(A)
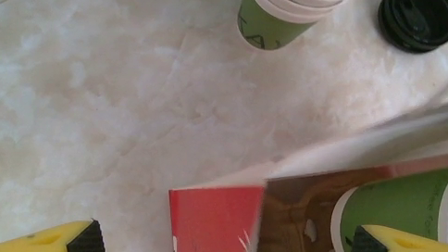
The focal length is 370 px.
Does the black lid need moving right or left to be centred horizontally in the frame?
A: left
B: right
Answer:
A: left
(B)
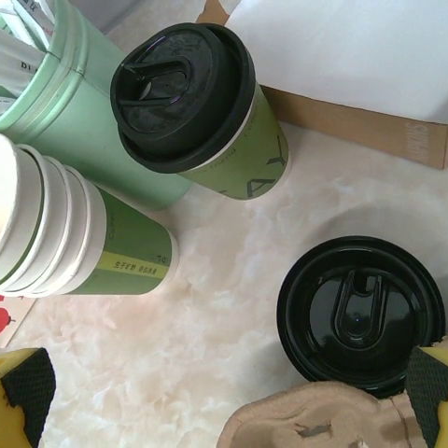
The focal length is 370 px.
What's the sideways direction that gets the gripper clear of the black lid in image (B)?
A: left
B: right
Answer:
A: left
